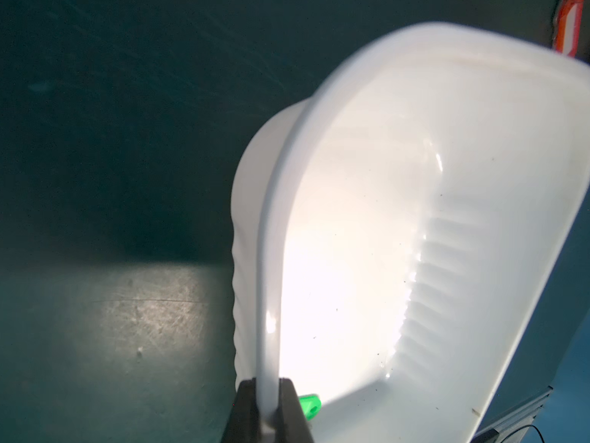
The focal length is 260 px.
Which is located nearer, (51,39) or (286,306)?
(51,39)

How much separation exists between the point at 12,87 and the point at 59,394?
120mm

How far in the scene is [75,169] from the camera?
0.276ft

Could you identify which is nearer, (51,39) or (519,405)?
(51,39)

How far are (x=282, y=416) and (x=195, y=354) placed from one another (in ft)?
0.271

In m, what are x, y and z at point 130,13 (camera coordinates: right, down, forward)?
(-0.054, -0.064, 0.081)

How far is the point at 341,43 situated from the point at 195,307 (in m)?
0.136

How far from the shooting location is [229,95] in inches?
4.06

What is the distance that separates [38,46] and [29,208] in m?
0.049

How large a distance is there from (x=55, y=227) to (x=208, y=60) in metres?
0.082

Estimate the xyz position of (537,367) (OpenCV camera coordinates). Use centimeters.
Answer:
(40.2, 22.8, 46.4)

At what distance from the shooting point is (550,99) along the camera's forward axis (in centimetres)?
10.8

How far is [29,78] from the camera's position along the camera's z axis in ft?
0.237

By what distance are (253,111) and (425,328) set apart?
18.4 cm

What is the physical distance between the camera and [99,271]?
0.319 feet

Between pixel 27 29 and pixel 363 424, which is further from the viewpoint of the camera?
pixel 363 424

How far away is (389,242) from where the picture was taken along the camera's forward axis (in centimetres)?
17.4

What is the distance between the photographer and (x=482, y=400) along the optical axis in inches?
7.06

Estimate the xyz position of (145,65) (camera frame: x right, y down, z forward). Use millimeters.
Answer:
(-53, -51, 87)

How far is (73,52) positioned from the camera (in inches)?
3.00

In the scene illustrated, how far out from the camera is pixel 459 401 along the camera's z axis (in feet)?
0.610

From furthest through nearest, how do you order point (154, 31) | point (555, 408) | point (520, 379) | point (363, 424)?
point (555, 408), point (520, 379), point (363, 424), point (154, 31)

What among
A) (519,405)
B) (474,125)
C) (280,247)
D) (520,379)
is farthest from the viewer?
(519,405)
